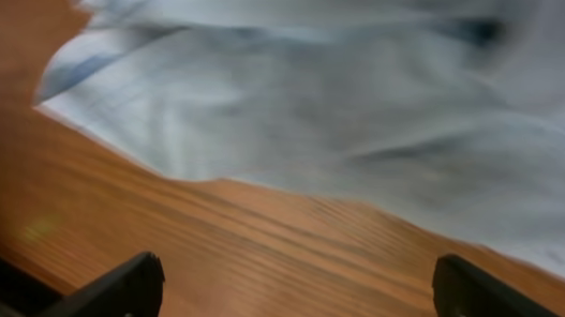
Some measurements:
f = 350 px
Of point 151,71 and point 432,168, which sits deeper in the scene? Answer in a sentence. The farther one is point 151,71.
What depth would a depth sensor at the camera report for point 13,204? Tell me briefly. Roughly 11.2 inches from the viewpoint.
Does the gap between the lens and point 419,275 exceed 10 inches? No
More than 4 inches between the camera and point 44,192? Yes
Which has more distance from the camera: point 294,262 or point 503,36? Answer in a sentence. The more distant is point 294,262.
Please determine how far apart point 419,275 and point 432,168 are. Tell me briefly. approx 2.5 inches
